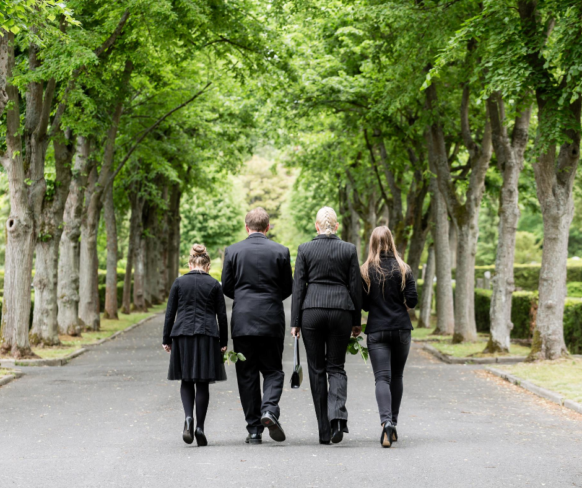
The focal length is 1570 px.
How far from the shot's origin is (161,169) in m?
48.4

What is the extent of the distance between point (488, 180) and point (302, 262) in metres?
34.0

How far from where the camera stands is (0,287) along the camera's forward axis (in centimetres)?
7994

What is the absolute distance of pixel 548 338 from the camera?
27.5 metres

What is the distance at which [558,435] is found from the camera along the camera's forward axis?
1536 cm

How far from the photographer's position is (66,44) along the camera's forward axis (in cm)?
2675

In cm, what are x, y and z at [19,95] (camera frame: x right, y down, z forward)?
(-569, -312, 3284)

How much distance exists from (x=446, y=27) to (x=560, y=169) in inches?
146

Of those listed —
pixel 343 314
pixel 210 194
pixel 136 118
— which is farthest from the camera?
pixel 210 194

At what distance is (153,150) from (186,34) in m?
17.7

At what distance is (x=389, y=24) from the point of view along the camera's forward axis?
3153cm

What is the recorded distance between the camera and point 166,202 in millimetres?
62937

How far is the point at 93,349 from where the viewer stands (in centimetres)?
3547

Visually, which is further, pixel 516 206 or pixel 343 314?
pixel 516 206

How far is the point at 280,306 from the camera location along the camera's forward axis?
13961 millimetres

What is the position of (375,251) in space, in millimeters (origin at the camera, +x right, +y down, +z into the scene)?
(769, 70, 14273)

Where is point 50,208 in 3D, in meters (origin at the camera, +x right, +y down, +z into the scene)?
(-5.26, -0.78, 34.28)

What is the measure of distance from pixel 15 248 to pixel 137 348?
7.05 metres

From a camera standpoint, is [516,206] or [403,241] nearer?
[516,206]

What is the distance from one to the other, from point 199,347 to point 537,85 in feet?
41.9

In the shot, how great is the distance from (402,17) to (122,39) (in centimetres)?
612

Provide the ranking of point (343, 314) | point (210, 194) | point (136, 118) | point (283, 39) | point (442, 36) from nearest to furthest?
point (343, 314), point (442, 36), point (283, 39), point (136, 118), point (210, 194)
